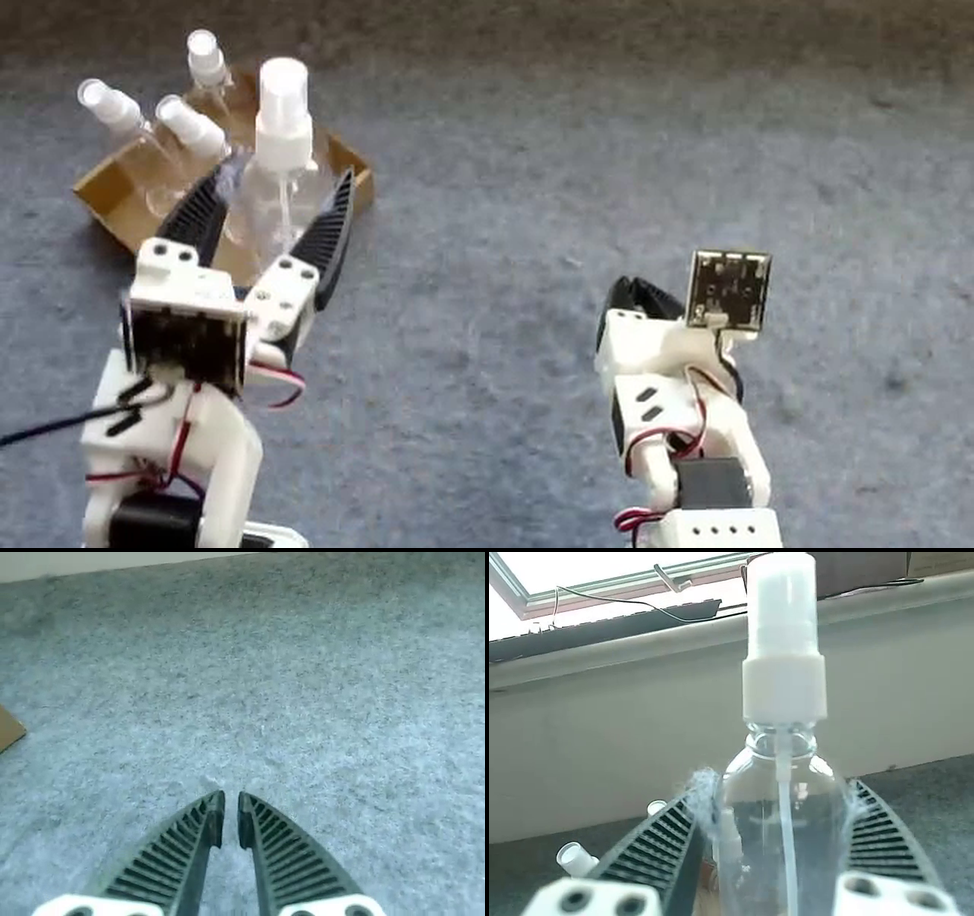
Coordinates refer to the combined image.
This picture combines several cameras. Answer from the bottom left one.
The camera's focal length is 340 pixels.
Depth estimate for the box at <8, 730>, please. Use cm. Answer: 24.3 centimetres or so.
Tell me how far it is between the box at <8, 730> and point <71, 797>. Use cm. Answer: Looks like 7.6 centimetres.
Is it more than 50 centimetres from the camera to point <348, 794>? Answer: no
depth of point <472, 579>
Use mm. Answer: That's 280 millimetres.
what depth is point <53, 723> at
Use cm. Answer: Its depth is about 25.8 centimetres.
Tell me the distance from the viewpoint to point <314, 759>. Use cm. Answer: Its depth is about 21.0 centimetres.
